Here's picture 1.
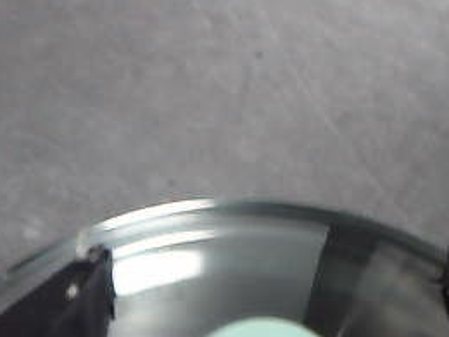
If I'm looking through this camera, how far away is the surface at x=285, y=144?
44.3 centimeters.
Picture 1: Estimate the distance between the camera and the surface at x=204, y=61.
49.6 centimeters.
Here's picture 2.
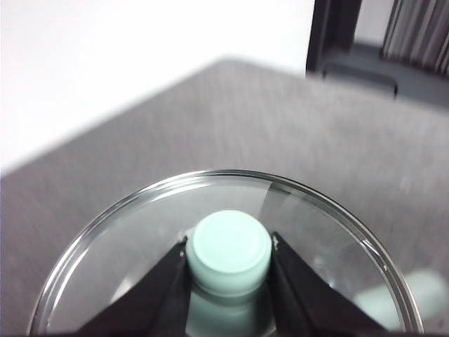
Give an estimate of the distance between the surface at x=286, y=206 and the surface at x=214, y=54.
74.3 centimeters.
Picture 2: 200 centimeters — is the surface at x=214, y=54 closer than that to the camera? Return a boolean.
True
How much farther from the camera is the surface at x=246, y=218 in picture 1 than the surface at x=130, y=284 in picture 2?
6.1 centimeters.
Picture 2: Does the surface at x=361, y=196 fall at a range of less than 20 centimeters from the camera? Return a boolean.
False
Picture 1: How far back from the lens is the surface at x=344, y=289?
20.8 centimeters.
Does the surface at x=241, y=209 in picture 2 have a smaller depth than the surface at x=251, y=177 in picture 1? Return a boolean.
True
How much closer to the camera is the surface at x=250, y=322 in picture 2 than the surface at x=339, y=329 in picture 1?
9.5 centimeters.
